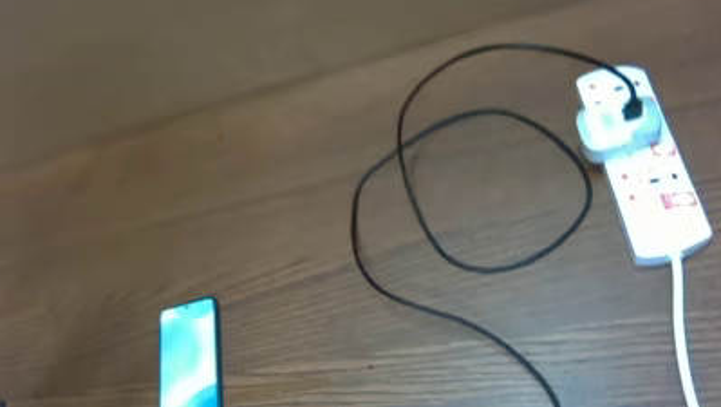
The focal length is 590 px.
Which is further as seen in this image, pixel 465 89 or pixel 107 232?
pixel 107 232

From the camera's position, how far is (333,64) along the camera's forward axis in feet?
2.516

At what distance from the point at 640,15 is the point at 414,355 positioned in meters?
0.444

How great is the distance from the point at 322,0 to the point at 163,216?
0.333 m

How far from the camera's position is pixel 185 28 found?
69.9 cm

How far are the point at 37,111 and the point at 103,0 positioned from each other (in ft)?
0.789

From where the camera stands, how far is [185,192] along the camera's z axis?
0.757 metres

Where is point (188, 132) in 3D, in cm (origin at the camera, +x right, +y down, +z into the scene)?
(-23.8, -9.7, 80.3)

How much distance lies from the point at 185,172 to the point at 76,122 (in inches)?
7.81

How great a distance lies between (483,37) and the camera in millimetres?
719

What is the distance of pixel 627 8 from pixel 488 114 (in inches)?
7.61

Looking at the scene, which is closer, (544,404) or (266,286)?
(544,404)

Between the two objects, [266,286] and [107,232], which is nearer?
[266,286]

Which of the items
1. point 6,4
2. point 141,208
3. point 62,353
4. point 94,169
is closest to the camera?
point 6,4

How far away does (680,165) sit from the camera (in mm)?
554

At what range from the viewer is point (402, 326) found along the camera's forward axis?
0.585 metres

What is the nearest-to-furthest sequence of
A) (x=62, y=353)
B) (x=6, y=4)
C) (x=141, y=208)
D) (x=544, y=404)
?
(x=544, y=404) < (x=6, y=4) < (x=62, y=353) < (x=141, y=208)

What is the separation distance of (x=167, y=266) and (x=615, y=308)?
50.0cm

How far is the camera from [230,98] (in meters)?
0.807

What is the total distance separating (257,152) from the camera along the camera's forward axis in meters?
0.749

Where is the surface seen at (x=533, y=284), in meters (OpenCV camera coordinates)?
(0.164, 0.078, 0.565)

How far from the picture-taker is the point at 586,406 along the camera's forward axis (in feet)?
1.650

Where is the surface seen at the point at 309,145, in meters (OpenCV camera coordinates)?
(-0.064, -0.070, 0.727)
